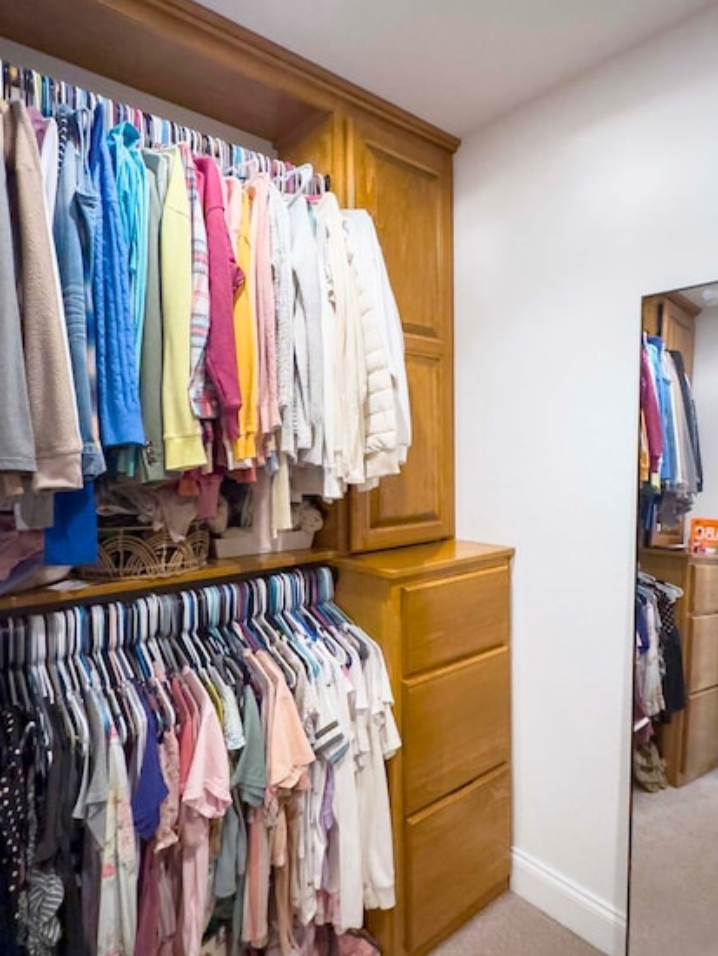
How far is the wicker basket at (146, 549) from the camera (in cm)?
144.9
